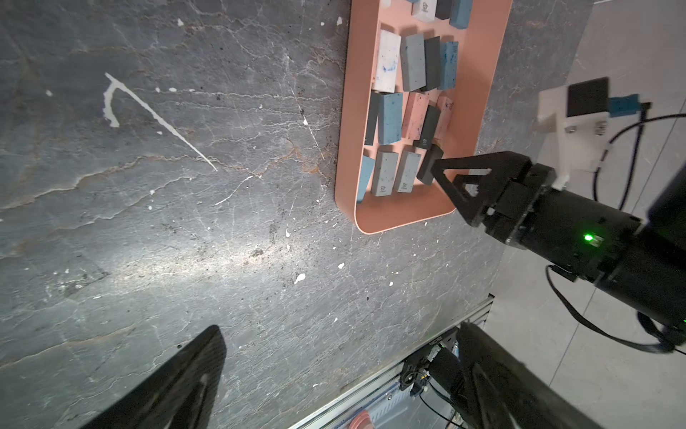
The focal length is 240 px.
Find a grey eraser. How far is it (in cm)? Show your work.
Pixel: (387, 158)
Edges: (380, 195), (388, 152)
Apparent size = √((388 − 380)² + (195 − 152)²) = 44 px
True size ≈ 4.4 cm
Depth = focal length × true size ÷ apparent size = 240 × 4.4 ÷ 44 = 24.0 cm
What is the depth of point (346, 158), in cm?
20.9
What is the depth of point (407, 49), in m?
0.217
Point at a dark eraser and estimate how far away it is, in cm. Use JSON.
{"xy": [422, 173], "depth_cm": 28.8}
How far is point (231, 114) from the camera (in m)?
0.162
